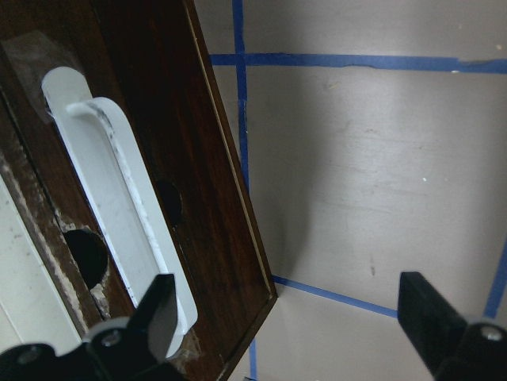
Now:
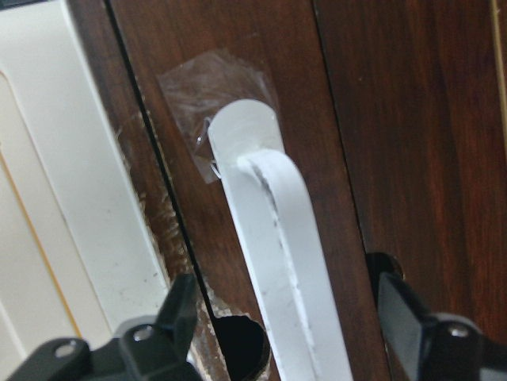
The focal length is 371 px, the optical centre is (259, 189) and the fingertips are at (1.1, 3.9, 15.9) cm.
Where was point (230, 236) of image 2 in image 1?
[66, 166]
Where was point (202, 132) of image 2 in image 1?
[37, 86]
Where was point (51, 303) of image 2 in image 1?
out of view
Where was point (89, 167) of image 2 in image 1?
out of view
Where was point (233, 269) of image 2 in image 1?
[72, 191]
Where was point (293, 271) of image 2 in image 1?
[127, 166]
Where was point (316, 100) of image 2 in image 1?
[108, 75]
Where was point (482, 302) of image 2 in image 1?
[225, 212]
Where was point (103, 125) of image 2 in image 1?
out of view
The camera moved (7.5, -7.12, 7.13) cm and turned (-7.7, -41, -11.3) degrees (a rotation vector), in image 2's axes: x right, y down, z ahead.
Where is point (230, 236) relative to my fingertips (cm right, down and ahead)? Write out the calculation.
Match in image 1: (66, 166)
Lens distortion: small
Without the rotation = (66, 166) rotated by (7.7, 41, 11.3) degrees = (359, 108)
Shift in x = 359 - 230 = 129 px
Pixels from centre = 359 - 259 = 100 px
Depth = (focal length × move right - pixels from centre × move ahead) / shift = (371 × 7.5 - 100 × 7.13) / 129 = (2782.5 - 713) / 129 = 2069.5 / 129 = 16.0 cm
Right of the camera = (x - centre x) × depth / focal length = (230 - 259) × 16.0 / 371 = -1.3 cm
Down from the camera = (y - centre y) × depth / focal length = (236 - 189) × 16.0 / 371 = 2.0 cm
From the fingertips = (right, down, depth) - fingertips = (-1.3, 2.0, 16.0) - (1.1, 3.9, 15.9) = (-2.4, -1.9, 0.1) cm
Would the fingertips close on that exact spot? maybe
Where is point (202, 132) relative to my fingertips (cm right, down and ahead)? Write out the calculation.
Match in image 1: (37, 86)
Lens distortion: small
Without the rotation = (37, 86) rotated by (7.7, 41, 11.3) degrees = (348, 31)
Shift in x = 348 - 202 = 146 px
Pixels from centre = 348 - 259 = 89 px
Depth = (focal length × move right - pixels from centre × move ahead) / shift = (371 × 7.5 - 89 × 7.13) / 146 = (2782.5 - 634.57) / 146 = 2147.93 / 146 = 14.7 cm
Right of the camera = (x - centre x) × depth / focal length = (202 - 259) × 14.7 / 371 = -2.3 cm
Down from the camera = (y - centre y) × depth / focal length = (132 - 189) × 14.7 / 371 = -2.3 cm
From the fingertips = (right, down, depth) - fingertips = (-2.3, -2.3, 14.7) - (1.1, 3.9, 15.9) = (-3.4, -6.2, -1.2) cm
Would the fingertips close on that exact spot? no
